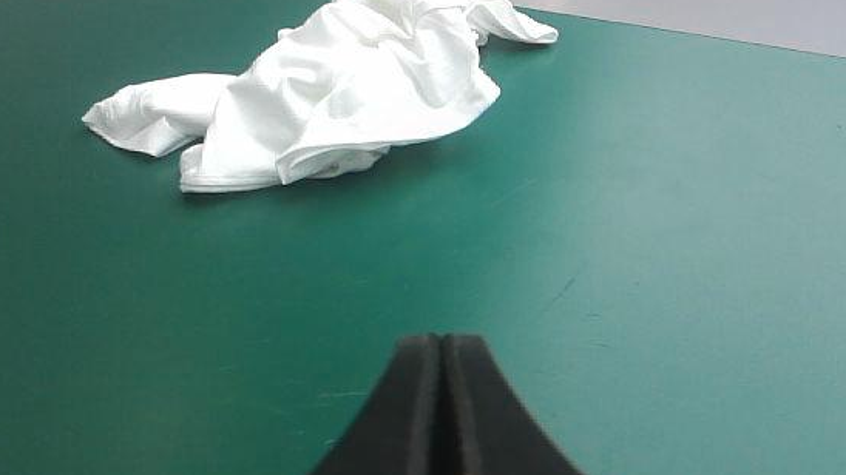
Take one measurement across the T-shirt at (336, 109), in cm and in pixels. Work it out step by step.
Actual size ~ 11.0 cm
Endpoints: (297, 27), (364, 169)
Size in the image = sqrt((364 - 297)**2 + (169 - 27)**2) = 157 px
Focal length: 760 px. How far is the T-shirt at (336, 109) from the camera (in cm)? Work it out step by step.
Distance = focal length * actual size / size in the image = 760 * 11.0 / 157 = 53.2 cm
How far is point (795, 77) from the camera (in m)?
0.65
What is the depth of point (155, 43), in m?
0.67
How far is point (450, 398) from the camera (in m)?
0.10
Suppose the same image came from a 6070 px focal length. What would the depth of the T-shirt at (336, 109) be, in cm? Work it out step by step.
Distance = focal length * actual size / size in the image = 6070 * 11.0 / 157 = 425.3 cm
